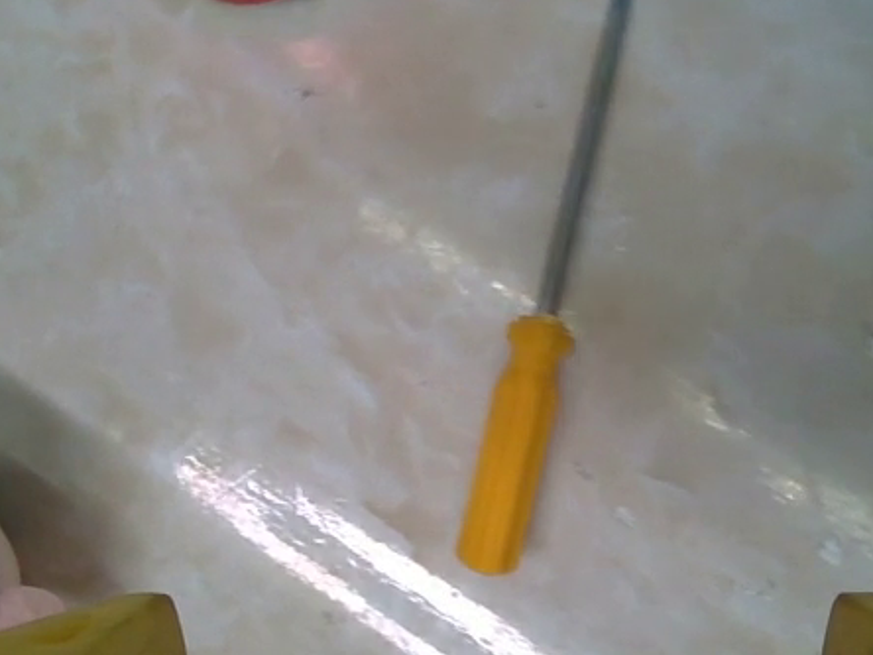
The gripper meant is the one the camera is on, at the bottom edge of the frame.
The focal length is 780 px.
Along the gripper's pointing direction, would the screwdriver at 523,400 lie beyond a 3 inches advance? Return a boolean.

True

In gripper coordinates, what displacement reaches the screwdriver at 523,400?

0.2 inches to the right / 1.2 inches down / 4.3 inches forward

